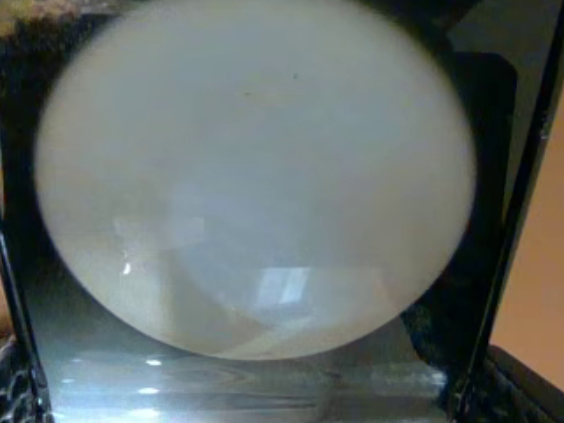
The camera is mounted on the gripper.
### Distance from camera: which is greater, the point at column 445, row 420 or the point at column 424, row 20?
the point at column 445, row 420

### How far off is the point at column 434, row 20 from whoever took this picture?
7.3 cm

### Work out how far the point at column 345, row 387 is from the camera's viewpoint.
10.3 cm

### How much is the distance from the point at column 445, row 420 to the point at column 345, row 387?
1.9 cm

### Now find how far the point at column 20, row 404 is from the point at column 434, row 20.
8.1 cm

### which is nearer, the point at column 535, row 215 or the point at column 67, row 158
the point at column 67, row 158

